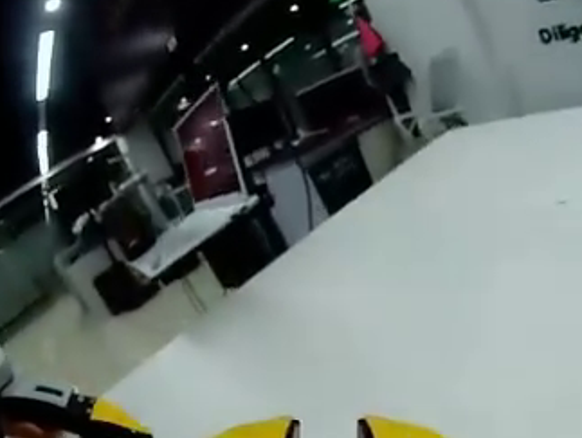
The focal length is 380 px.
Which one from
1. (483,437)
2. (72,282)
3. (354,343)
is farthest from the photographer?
(72,282)

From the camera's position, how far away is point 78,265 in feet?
11.82

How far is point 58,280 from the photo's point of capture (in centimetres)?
383.8

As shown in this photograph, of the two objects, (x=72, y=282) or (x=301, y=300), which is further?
(x=72, y=282)

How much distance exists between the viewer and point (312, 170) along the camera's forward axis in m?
2.33

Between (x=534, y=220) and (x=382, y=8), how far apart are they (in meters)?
2.39

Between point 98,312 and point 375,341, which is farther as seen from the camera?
point 98,312

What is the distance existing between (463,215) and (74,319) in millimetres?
4519

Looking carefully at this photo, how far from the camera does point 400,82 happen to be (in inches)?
96.00

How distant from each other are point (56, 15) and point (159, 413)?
311.4cm

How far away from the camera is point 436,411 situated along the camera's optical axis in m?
0.25

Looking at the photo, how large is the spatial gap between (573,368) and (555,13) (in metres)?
2.47

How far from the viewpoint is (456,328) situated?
1.077ft

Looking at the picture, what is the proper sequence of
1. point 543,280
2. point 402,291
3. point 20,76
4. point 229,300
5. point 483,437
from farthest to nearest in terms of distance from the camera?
point 20,76 > point 229,300 > point 402,291 > point 543,280 > point 483,437

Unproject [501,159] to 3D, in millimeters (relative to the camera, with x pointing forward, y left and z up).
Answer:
(688, -427, 126)

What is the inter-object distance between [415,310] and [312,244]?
356mm

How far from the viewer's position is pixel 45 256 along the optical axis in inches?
149.53

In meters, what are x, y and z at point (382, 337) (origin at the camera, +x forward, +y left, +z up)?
(0.372, -0.093, -0.123)

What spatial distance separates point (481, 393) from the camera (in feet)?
0.80

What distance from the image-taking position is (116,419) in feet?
0.73

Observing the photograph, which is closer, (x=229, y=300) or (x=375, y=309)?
(x=375, y=309)

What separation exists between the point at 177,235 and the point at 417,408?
27.81 inches

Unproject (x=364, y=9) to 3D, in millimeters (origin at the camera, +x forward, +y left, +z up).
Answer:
(2426, -498, 1517)
